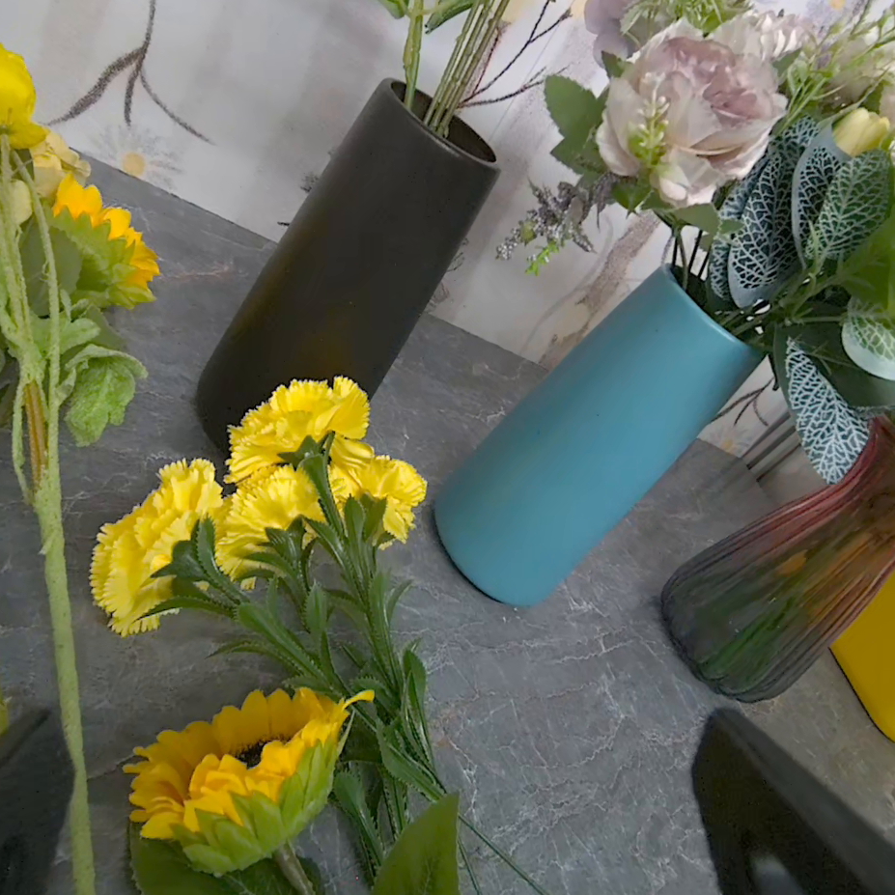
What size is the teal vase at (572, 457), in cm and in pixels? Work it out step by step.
Real size ≈ 19.9 cm
Edge pixels: (464, 573), (707, 316)
Apparent size = √((707 − 464)² + (573 − 316)²) = 354 px
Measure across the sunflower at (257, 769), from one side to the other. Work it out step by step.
Real size ≈ 5.2 cm
Edge pixels: (229, 707), (289, 840)
Apparent size = √((289 − 229)² + (840 − 707)²) = 146 px
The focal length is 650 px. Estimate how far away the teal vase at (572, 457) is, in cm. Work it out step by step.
Distance = focal length × real size ÷ apparent size = 650 × 19.9 ÷ 354 = 36.5 cm
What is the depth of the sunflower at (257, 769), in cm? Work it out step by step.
Distance = focal length × real size ÷ apparent size = 650 × 5.2 ÷ 146 = 23.2 cm
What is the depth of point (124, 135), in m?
0.545
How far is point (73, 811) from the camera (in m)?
0.215
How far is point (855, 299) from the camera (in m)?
0.300
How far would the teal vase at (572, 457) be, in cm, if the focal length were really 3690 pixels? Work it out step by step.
Distance = focal length × real size ÷ apparent size = 3690 × 19.9 ÷ 354 = 207.4 cm
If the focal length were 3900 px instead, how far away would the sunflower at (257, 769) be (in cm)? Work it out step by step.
Distance = focal length × real size ÷ apparent size = 3900 × 5.2 ÷ 146 = 138.9 cm
